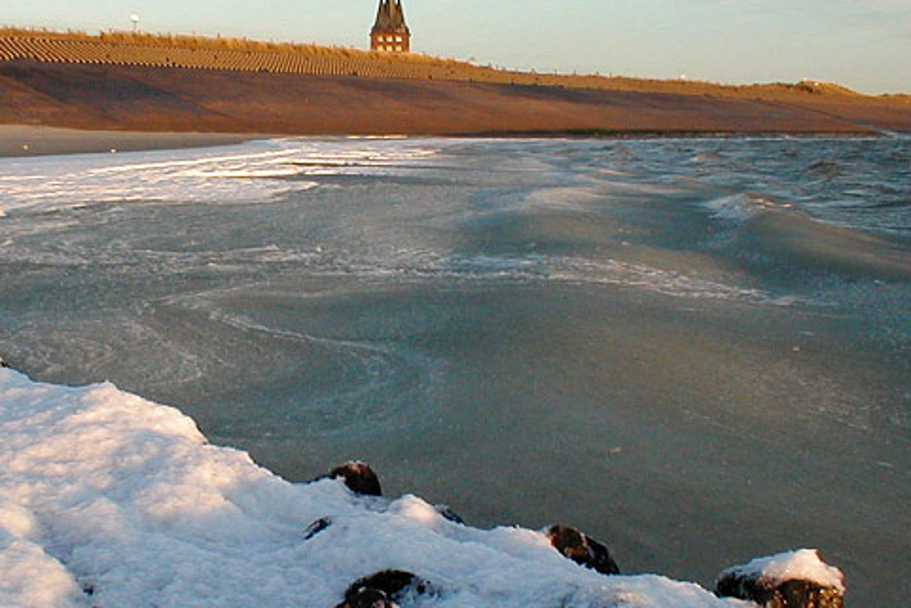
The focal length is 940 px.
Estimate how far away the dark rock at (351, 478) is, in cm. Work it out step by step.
Opposite edges: (331, 468), (381, 496)
Real size ≈ 17.5 cm
Apparent size = √((381 - 331)² + (496 - 468)²) = 57 px
Distance = focal length × real size / apparent size = 940 × 17.5 / 57 = 288.6 cm
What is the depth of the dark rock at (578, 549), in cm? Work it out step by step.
Opposite edges: (545, 530), (620, 571)
Real size ≈ 22.7 cm
Apparent size = √((620 - 545)² + (571 - 530)²) = 85 px
Distance = focal length × real size / apparent size = 940 × 22.7 / 85 = 251.0 cm
